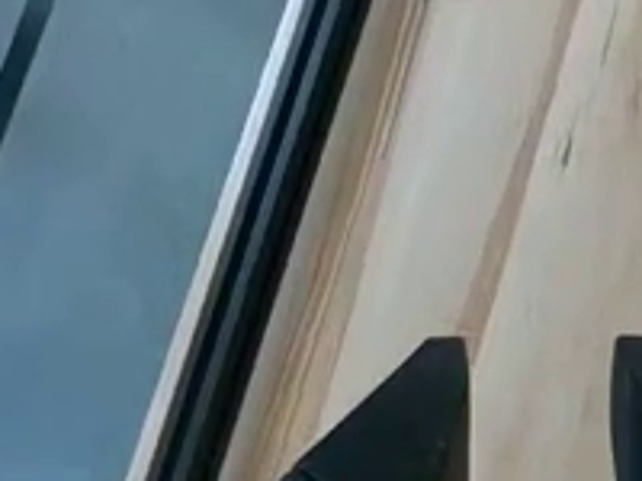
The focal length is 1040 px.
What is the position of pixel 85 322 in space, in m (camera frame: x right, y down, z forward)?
(-0.371, 0.130, 1.736)

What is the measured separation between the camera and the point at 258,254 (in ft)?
1.442

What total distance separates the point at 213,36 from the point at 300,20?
1322mm

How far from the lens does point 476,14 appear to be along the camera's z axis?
42.3 cm

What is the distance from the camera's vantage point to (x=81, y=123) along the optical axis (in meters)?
1.857

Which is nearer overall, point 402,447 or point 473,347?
point 402,447

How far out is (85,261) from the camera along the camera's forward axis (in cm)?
177.0

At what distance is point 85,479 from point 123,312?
259 millimetres

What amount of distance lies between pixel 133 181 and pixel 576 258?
4.731ft

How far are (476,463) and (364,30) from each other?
192mm

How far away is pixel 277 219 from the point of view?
44.2cm

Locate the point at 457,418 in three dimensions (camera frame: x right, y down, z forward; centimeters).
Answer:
(1.1, 1.5, 8.5)

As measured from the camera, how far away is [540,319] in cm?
37.6

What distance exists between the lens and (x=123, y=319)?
1.695 meters

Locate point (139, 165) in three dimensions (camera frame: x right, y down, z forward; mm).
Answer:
(-291, -125, 1757)

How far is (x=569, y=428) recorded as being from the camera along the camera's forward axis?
36.0cm

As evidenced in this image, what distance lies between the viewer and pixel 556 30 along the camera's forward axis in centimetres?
40.2

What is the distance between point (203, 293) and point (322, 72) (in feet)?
0.349

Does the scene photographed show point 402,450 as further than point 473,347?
No

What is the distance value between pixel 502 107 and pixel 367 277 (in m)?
0.087
